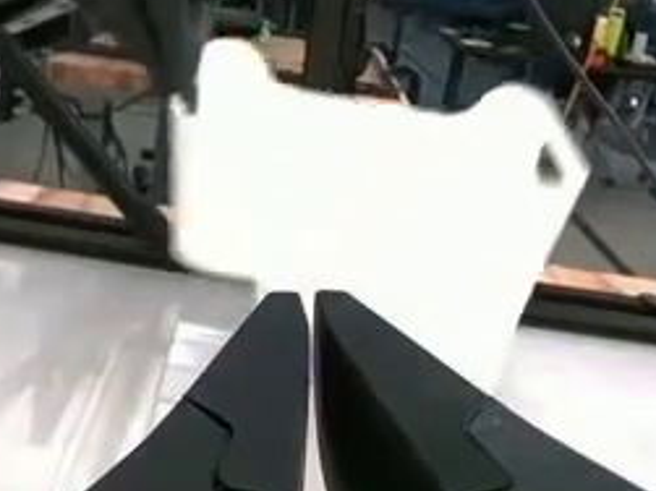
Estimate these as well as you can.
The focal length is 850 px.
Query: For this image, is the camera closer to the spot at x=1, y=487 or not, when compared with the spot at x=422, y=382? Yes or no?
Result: No.
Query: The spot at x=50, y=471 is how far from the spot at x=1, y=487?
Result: 0.030m.
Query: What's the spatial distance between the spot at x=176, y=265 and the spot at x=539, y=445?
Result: 0.727m.
